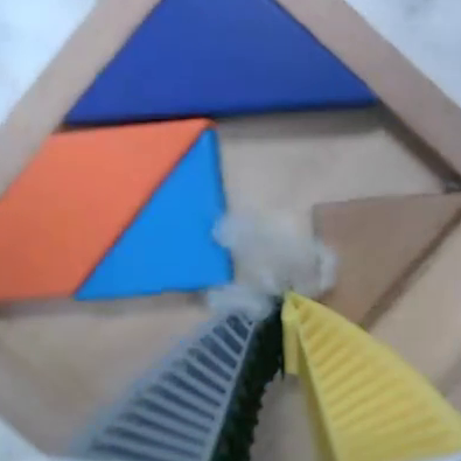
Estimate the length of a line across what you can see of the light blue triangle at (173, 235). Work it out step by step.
True size ≈ 2.4 cm
Edges: (141, 210), (229, 279)
Size in the image = √((229 - 141)² + (279 - 210)²) = 112 px
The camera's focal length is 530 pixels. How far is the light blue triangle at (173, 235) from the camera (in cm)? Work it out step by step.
Distance = focal length · true size / size in the image = 530 · 2.4 / 112 = 11.4 cm
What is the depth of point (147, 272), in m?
0.115
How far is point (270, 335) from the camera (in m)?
0.118
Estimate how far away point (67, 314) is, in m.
0.126
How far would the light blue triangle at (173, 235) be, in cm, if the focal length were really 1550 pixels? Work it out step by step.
Distance = focal length · true size / size in the image = 1550 · 2.4 / 112 = 33.2 cm
